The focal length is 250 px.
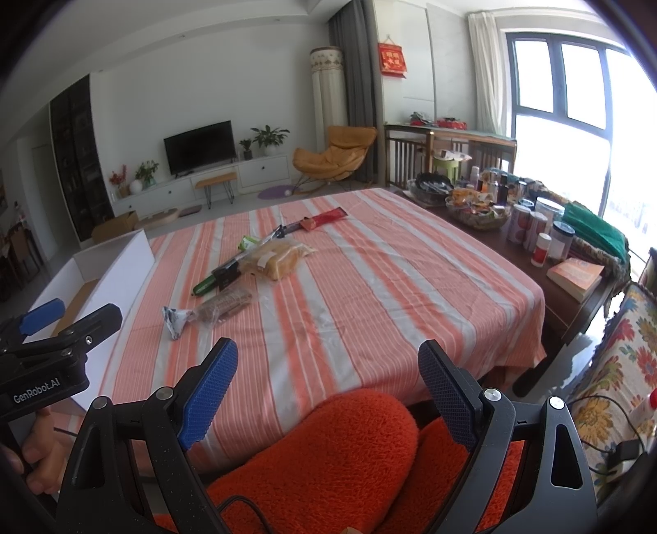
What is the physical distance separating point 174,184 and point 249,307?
2.937m

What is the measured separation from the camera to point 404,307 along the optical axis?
1.291ft

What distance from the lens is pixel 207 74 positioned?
2.134 metres

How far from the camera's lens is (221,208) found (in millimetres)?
2541

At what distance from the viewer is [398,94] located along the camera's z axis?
2146 mm

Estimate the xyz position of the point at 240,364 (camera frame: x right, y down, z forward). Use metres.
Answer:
(-0.118, 0.128, 0.324)

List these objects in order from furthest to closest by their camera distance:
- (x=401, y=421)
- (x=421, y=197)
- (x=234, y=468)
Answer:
(x=421, y=197) > (x=234, y=468) > (x=401, y=421)

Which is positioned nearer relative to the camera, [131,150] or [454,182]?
[454,182]

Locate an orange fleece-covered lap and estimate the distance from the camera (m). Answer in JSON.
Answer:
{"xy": [328, 460], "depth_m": 0.171}

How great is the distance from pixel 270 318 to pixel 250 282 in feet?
0.385

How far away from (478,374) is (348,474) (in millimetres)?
352

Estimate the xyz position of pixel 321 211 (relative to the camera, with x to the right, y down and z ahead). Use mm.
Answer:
(-11, -188, 765)

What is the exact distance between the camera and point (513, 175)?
80.0 centimetres

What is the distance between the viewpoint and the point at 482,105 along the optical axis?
2.266m

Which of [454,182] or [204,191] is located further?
[204,191]

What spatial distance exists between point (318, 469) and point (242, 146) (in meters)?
3.274

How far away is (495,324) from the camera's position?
0.331m

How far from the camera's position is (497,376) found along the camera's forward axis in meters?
0.497
